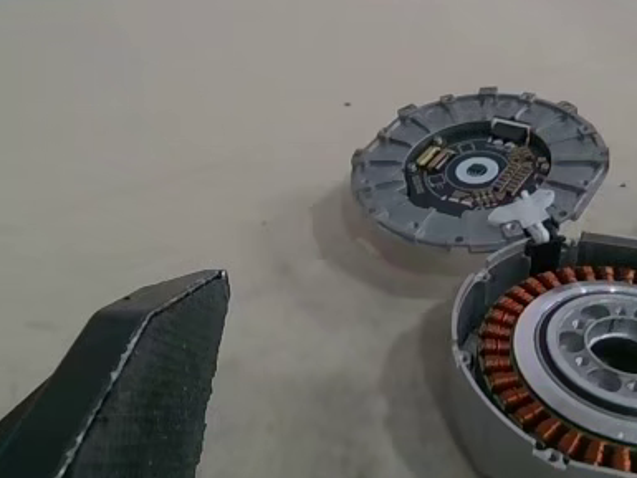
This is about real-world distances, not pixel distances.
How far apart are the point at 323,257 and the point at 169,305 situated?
16.5 centimetres

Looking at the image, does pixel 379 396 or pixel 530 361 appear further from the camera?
pixel 379 396

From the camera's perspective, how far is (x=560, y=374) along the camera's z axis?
15.9 cm

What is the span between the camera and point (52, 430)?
0.063m

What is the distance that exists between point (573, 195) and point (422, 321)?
6.5 cm

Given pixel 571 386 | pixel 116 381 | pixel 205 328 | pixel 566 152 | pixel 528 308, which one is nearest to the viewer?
pixel 116 381

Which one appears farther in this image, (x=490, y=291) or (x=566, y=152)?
(x=566, y=152)

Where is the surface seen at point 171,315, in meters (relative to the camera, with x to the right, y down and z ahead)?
(-0.018, 0.009, 0.083)

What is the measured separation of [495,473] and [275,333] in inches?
3.34

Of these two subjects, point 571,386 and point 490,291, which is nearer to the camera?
point 571,386

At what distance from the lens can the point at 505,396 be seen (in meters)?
0.158

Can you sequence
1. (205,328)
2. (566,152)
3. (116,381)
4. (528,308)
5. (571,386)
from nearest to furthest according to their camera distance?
(116,381), (205,328), (571,386), (528,308), (566,152)

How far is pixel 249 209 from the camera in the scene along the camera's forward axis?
27.6 cm

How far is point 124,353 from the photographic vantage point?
7.2cm

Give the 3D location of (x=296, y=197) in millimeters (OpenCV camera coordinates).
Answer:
(-9, -18, 281)

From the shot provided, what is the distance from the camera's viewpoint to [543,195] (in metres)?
0.207

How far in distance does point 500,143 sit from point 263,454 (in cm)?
14.1

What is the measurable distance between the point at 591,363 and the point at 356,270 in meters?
0.098

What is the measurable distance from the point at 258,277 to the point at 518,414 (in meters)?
0.113

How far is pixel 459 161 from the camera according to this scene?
239mm

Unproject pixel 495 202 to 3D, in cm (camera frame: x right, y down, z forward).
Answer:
(6.0, -1.2, 21.6)

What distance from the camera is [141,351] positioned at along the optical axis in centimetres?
7.4

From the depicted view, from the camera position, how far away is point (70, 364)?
7.2 cm
